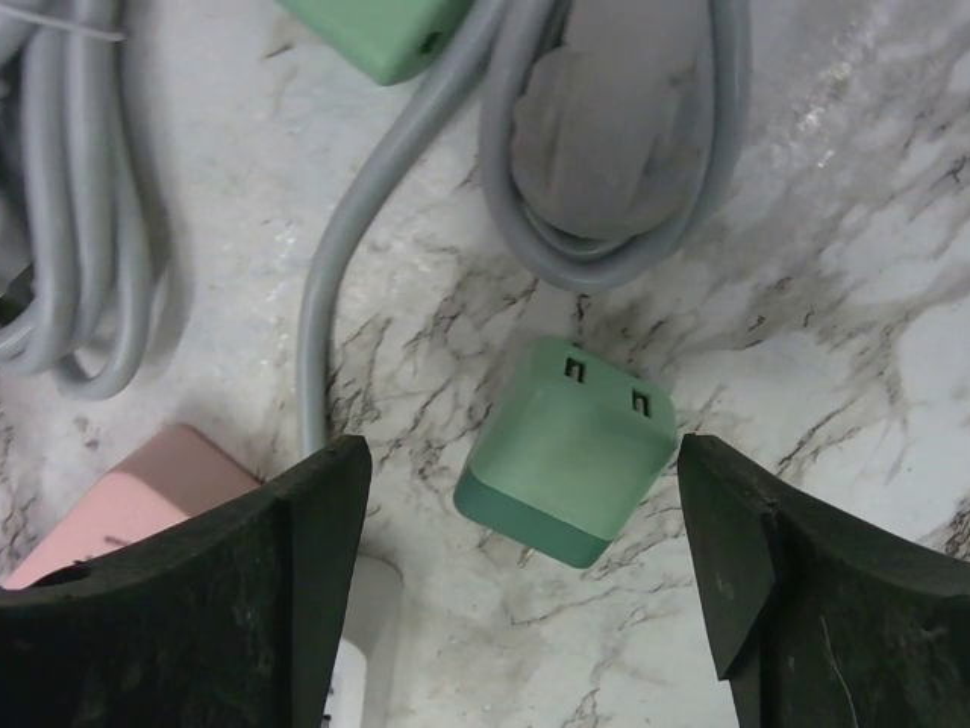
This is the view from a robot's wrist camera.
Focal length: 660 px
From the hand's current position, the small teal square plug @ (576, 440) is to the right.
